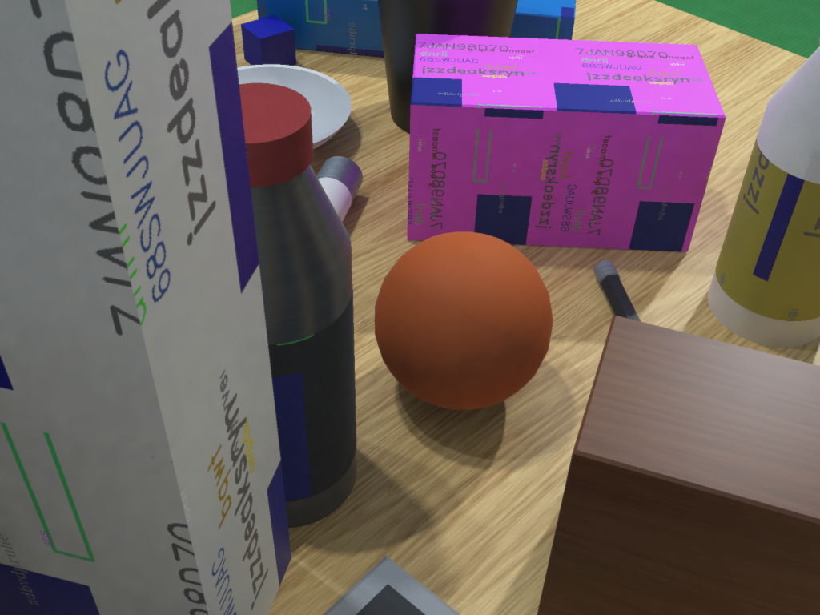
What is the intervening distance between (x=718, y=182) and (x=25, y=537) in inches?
14.78

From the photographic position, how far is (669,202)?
42.0 cm

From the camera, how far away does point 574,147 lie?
0.40 metres

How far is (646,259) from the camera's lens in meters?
0.43

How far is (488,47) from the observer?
1.412 feet

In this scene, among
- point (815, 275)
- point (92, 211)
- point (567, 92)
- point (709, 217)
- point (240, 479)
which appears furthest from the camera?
point (709, 217)

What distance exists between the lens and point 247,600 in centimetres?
27.1

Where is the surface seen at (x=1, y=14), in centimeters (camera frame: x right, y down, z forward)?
(-5.8, -4.2, 13.4)

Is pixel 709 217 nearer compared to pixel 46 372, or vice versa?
pixel 46 372

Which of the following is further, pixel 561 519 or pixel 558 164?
pixel 558 164

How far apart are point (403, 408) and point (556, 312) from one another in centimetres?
8.7

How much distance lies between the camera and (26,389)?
19.4 centimetres

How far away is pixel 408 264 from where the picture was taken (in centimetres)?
33.5

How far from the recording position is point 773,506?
229 mm

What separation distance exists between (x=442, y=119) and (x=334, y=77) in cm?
17.9

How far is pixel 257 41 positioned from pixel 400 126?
10.5 cm

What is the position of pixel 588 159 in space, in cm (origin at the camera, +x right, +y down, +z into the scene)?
(7.8, -6.4, 40.7)

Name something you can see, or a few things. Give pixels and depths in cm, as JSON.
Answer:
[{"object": "ball", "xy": [463, 320], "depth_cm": 31.9}, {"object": "block", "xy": [268, 42], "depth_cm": 54.5}]
